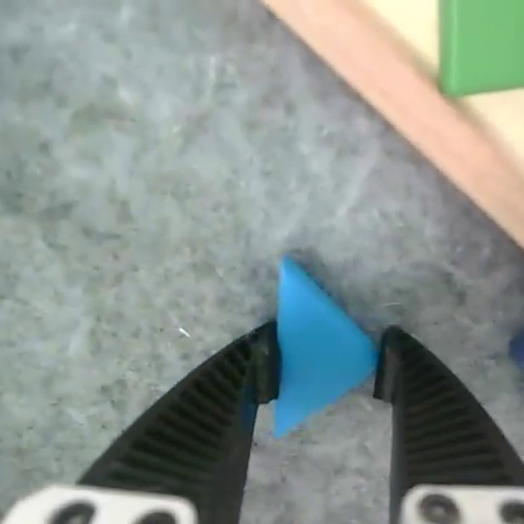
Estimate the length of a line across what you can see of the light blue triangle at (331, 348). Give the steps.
Physical span ≈ 2.4 cm
Edge pixels: (279, 346), (376, 350)
Span in the image = √((376 − 279)² + (350 − 346)²) = 97 px
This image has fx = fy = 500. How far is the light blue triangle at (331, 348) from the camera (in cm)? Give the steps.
Depth = focal length × physical span / span in the image = 500 × 2.4 / 97 = 12.4 cm
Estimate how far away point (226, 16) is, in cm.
9.3
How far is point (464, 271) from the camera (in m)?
0.116
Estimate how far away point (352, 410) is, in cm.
13.4
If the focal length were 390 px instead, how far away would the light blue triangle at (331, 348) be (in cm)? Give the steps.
Depth = focal length × physical span / span in the image = 390 × 2.4 / 97 = 9.6 cm
